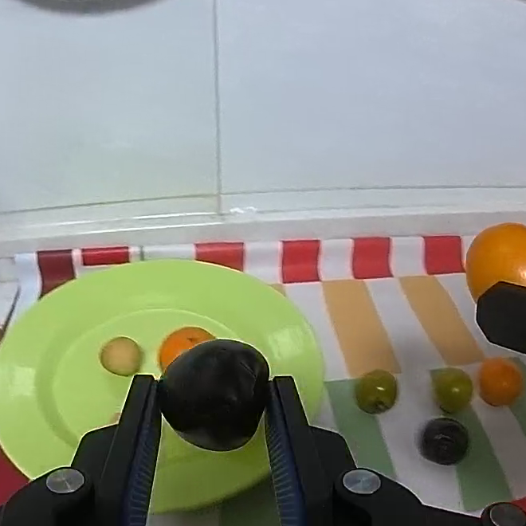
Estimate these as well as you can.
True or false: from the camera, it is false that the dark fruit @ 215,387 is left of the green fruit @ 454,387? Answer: False.
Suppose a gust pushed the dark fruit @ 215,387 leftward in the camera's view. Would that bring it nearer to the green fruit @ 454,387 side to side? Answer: No.
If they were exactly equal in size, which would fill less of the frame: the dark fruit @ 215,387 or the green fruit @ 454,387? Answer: The green fruit.
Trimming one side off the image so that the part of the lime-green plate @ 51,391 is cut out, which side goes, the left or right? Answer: Left.
